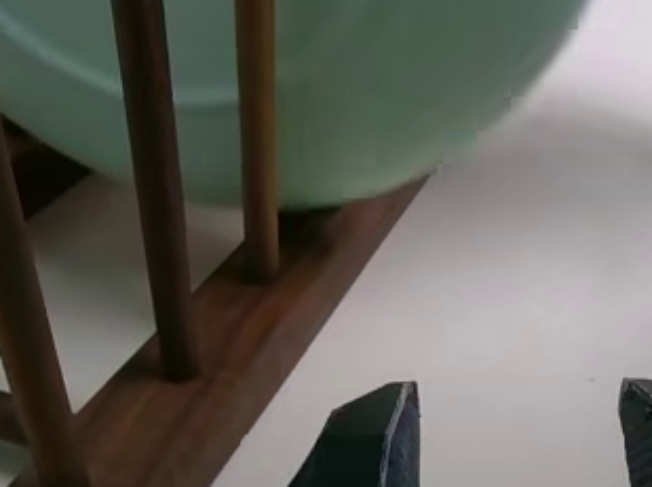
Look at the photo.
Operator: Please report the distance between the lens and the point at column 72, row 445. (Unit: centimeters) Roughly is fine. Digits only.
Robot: 14
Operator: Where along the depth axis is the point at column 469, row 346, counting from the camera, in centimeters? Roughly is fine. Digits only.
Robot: 22
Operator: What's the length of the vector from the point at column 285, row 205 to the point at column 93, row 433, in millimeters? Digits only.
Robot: 79
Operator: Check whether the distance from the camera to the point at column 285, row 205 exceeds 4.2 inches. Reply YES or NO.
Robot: YES
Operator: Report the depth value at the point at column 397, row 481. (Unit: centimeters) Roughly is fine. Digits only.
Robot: 8
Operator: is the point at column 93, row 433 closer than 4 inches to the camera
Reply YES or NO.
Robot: NO
